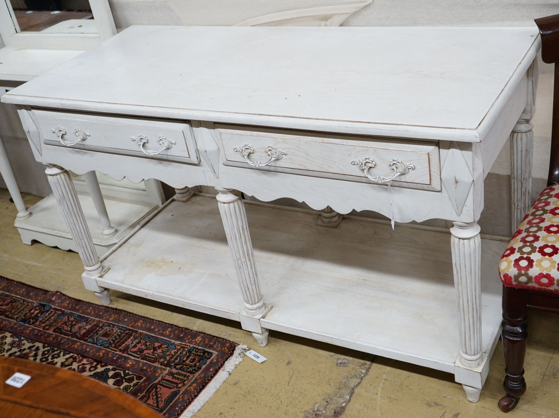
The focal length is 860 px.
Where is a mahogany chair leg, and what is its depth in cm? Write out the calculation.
Position in the image: (514, 345)
Edges: (512, 409), (515, 288)
Apparent size = √((515 − 512)² + (409 − 288)²) = 121 px
True size ≈ 32.8 cm
Depth = focal length × true size / apparent size = 860 × 32.8 / 121 = 233.1 cm
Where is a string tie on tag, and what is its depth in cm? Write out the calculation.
Position in the image: (391, 201)
Edges: (389, 181), (393, 230)
Apparent size = √((393 − 389)² + (230 − 181)²) = 49 px
True size ≈ 12.9 cm
Depth = focal length × true size / apparent size = 860 × 12.9 / 49 = 226.4 cm
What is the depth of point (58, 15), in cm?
337.0
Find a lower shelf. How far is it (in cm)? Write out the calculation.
Position in the image: (315, 279)
Edges: (122, 246), (500, 313)
Apparent size = √((500 − 122)² + (313 − 246)²) = 384 px
True size ≈ 131.4 cm
Depth = focal length × true size / apparent size = 860 × 131.4 / 384 = 294.3 cm
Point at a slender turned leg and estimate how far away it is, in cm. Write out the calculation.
Position in the image: (469, 294)
Edges: (462, 222), (474, 401)
Apparent size = √((474 − 462)² + (401 − 222)²) = 179 px
True size ≈ 48.0 cm
Depth = focal length × true size / apparent size = 860 × 48.0 / 179 = 230.6 cm
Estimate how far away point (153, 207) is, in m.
3.60
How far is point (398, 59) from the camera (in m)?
2.46
